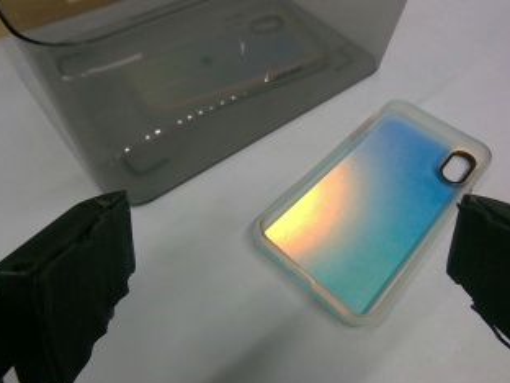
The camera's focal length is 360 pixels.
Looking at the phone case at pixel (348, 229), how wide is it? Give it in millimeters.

76

